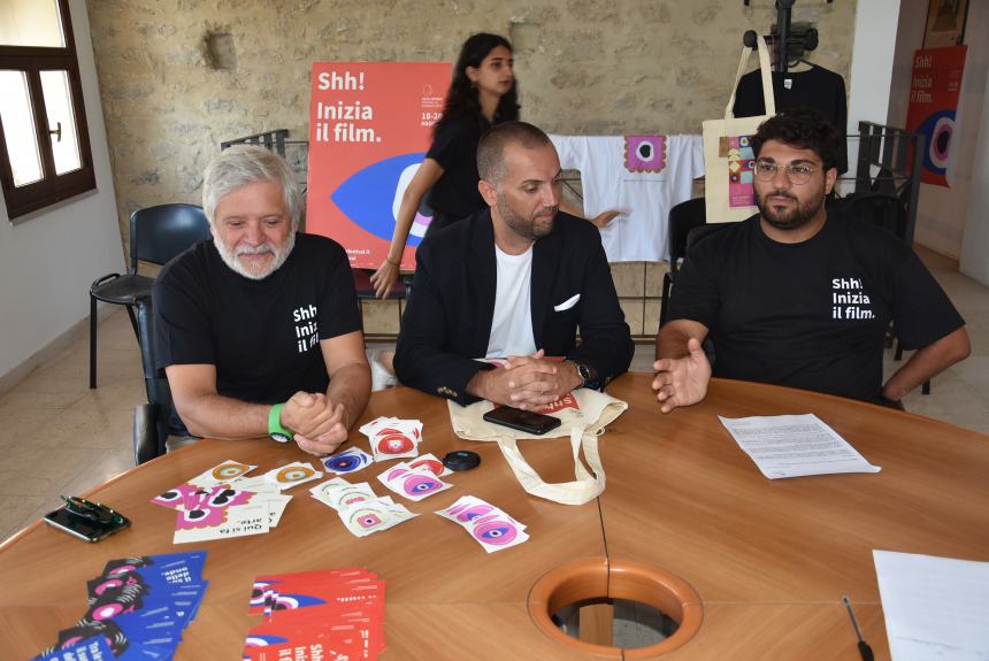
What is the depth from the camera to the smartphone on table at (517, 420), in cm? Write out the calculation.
Edges: (484, 413), (556, 427)
Physical size parallel to the image plane ≈ 17.1 cm
Size in the image = √((556 − 484)² + (427 − 413)²) = 73 px
Focal length ≈ 820 px
Depth = focal length × physical size ÷ size in the image = 820 × 17.1 ÷ 73 = 192.1 cm
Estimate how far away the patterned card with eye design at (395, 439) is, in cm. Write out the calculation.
Edges: (359, 430), (422, 430)
Physical size parallel to the image plane ≈ 14.1 cm
Size in the image = 422 − 359 = 63 px
Depth = focal length × physical size ÷ size in the image = 820 × 14.1 ÷ 63 = 183.5 cm
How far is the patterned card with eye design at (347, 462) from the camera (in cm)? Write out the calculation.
Edges: (325, 471), (368, 453)
Physical size parallel to the image plane ≈ 10.0 cm
Size in the image = √((368 − 325)² + (471 − 453)²) = 47 px
Depth = focal length × physical size ÷ size in the image = 820 × 10.0 ÷ 47 = 174.5 cm
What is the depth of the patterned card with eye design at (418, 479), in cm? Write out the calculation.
Edges: (377, 476), (450, 486)
Physical size parallel to the image plane ≈ 14.8 cm
Size in the image = √((450 − 377)² + (486 − 476)²) = 74 px
Depth = focal length × physical size ÷ size in the image = 820 × 14.8 ÷ 74 = 164.0 cm
